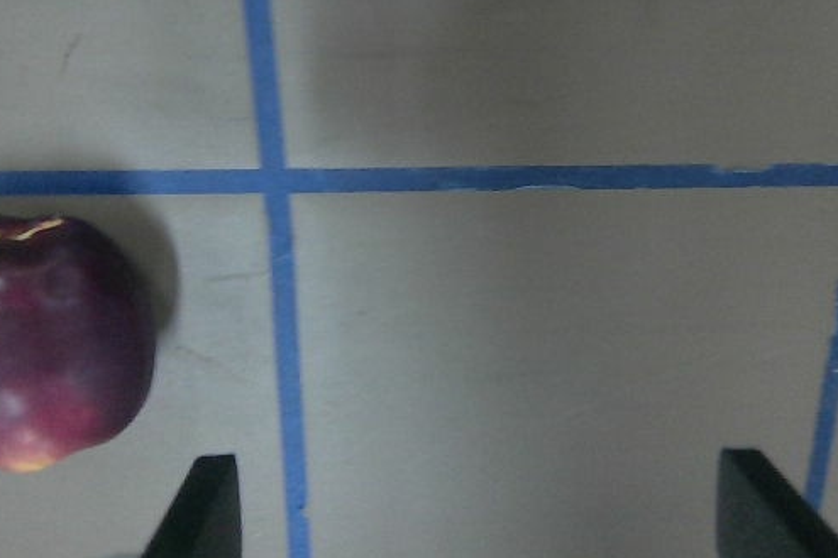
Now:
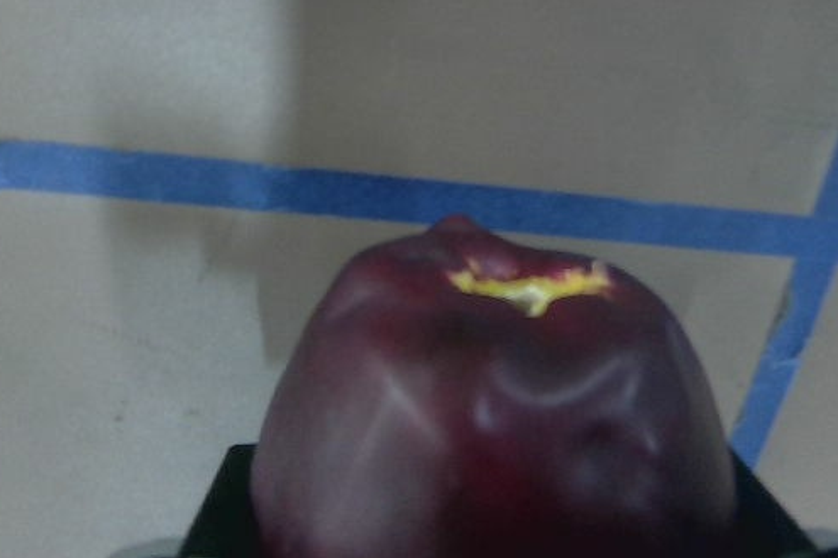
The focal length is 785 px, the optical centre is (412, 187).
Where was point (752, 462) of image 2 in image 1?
[290, 322]
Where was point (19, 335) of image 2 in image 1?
out of view
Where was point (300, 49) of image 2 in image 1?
out of view
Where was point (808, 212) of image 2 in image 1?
[257, 166]
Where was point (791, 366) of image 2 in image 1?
[287, 258]
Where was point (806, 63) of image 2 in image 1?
[219, 87]
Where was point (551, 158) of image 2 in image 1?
[97, 153]
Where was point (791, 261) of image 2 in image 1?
[259, 195]
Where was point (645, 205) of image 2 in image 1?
[160, 173]
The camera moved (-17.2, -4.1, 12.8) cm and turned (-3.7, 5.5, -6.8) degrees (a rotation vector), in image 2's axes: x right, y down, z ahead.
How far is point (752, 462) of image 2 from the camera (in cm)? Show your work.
In image 1: (290, 322)
Lens distortion: small
Corrected for the turn = (290, 322) rotated by (3.7, -5.5, 6.8) degrees = (200, 253)
Parallax in x = 200 - 752 = -552 px
Pixels from centre = 200 - 412 = -212 px
Depth = (focal length * move right - pixels from centre * move ahead) / parallax = (785 * (-17.2) - (-212) * 12.8) / (-552) = (-13502 - (-2713.6)) / (-552) = -10788.4 / (-552) = 19.5 cm
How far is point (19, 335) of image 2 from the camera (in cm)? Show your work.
In image 1: out of view, so can't triangulate
Depth by eye: about 15.8 cm
